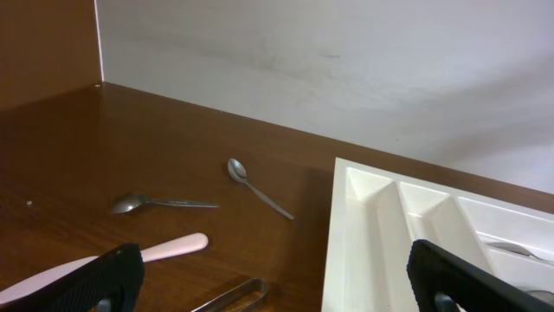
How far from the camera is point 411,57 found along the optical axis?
0.52 m

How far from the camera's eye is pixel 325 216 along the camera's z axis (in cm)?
39.0

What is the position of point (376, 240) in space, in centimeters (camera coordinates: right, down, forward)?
(12.6, 10.8, 36.2)

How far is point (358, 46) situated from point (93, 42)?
0.58 m

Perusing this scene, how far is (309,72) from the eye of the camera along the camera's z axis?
1.879ft

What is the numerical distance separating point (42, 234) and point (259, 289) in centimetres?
23.1

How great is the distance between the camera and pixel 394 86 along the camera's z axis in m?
0.55

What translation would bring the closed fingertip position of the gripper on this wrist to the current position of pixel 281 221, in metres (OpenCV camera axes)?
(0.005, 0.050, 0.271)

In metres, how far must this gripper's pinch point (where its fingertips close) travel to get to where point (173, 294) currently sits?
0.21

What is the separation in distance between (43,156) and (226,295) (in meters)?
0.34

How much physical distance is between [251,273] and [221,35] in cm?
47.7

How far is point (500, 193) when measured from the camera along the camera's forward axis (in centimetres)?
53.5

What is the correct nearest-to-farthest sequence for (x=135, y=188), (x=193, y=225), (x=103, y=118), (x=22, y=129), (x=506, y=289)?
(x=506, y=289) → (x=193, y=225) → (x=135, y=188) → (x=22, y=129) → (x=103, y=118)

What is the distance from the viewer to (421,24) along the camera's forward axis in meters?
0.50

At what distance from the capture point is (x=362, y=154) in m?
0.58

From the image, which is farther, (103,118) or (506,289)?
(103,118)

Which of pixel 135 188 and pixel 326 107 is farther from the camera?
pixel 326 107

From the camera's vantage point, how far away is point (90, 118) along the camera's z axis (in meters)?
0.52

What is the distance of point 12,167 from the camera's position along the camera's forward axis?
0.37 m

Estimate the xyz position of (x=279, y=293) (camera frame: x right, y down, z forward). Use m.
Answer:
(0.001, 0.135, 0.277)

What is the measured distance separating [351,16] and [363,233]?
0.39m

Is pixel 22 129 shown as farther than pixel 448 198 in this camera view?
Yes

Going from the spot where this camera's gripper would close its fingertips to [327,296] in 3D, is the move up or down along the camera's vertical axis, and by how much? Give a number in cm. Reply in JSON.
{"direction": "down", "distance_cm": 7.4}

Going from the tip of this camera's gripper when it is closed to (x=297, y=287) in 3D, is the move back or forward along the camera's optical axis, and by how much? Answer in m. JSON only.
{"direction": "forward", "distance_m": 0.191}

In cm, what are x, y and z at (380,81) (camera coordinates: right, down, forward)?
(20.1, -14.9, 55.2)

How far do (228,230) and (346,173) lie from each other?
18.9 centimetres

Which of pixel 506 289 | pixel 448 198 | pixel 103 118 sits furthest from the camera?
pixel 103 118
